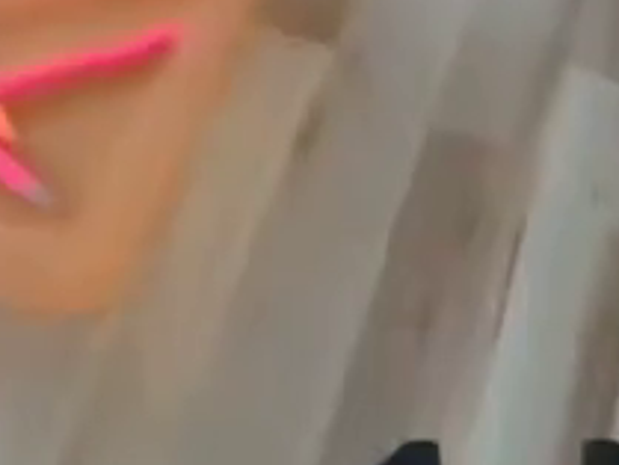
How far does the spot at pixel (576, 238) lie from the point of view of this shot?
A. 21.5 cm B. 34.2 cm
B.
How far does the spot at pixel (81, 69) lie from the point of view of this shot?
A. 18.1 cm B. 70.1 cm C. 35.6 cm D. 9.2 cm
C.
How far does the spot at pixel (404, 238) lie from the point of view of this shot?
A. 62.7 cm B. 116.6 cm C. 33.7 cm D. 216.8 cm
C.
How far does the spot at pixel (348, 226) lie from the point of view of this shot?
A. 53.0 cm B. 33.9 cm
B.
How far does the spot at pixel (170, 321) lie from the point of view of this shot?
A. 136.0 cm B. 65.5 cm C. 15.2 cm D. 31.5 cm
D.
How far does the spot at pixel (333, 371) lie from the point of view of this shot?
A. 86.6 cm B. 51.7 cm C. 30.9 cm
C.
